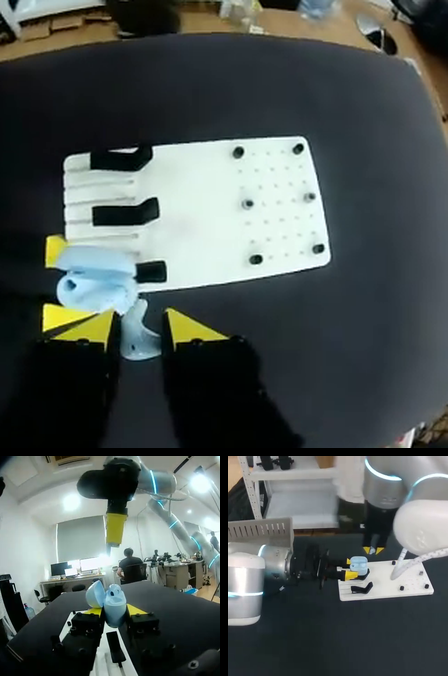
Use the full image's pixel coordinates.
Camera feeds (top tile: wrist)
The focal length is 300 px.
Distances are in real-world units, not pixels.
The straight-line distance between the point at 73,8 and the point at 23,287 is 145.0 centimetres.
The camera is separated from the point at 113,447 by 25.3 centimetres.
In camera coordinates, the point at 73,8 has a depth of 102.1 centimetres.
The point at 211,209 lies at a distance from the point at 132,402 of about 23.2 centimetres.
